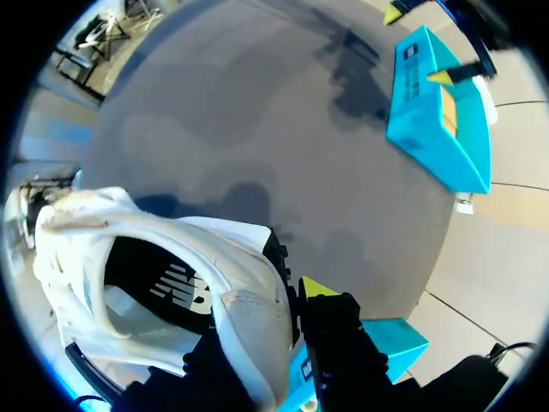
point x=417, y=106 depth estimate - 0.218 m
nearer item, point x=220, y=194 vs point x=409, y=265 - Point x=220, y=194
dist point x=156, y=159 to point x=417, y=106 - 0.470 m
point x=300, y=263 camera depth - 0.312 m
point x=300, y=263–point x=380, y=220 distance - 0.179 m
